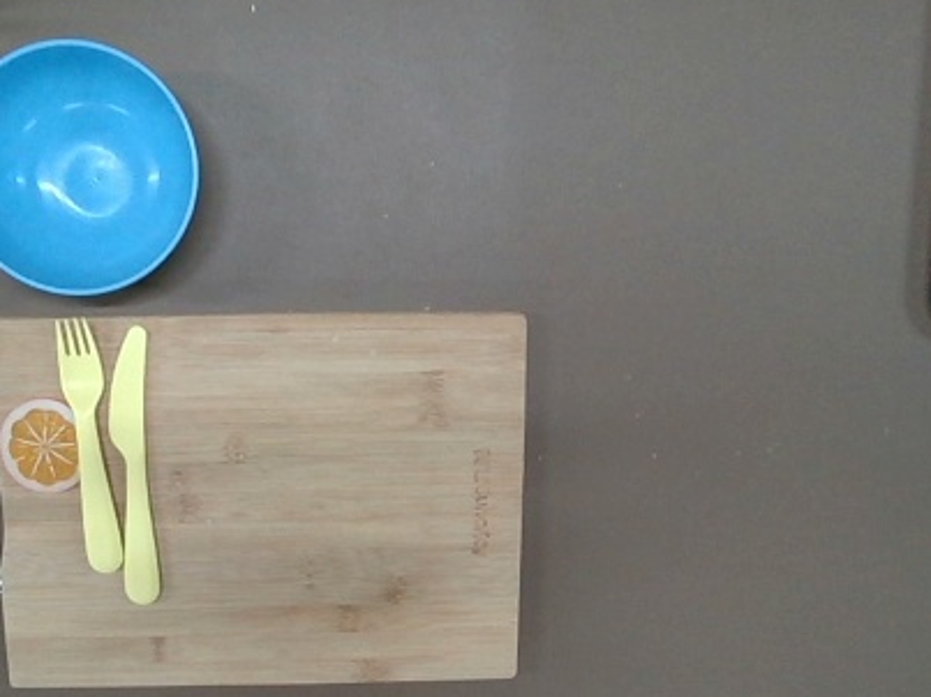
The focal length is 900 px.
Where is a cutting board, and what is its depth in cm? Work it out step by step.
Position in the image: (336, 455)
Edges: (1, 503), (520, 495)
Size in pixels = sqrt((520 - 1)^2 + (503 - 495)^2) = 519 px
True size: about 32.3 cm
Depth = focal length * true size / size in pixels = 900 * 32.3 / 519 = 56.0 cm
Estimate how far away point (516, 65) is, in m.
0.531
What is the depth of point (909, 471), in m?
0.581
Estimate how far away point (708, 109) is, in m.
0.539
